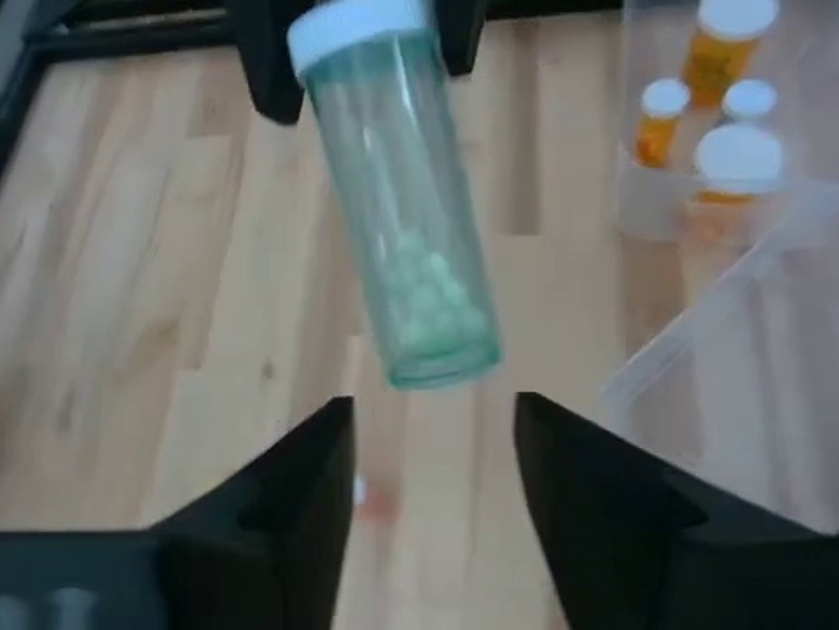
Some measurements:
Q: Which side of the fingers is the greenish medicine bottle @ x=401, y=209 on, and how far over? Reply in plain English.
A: Best guess: 0.6 centimeters to the left.
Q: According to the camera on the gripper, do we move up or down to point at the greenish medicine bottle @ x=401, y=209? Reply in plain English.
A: In the picture, up.
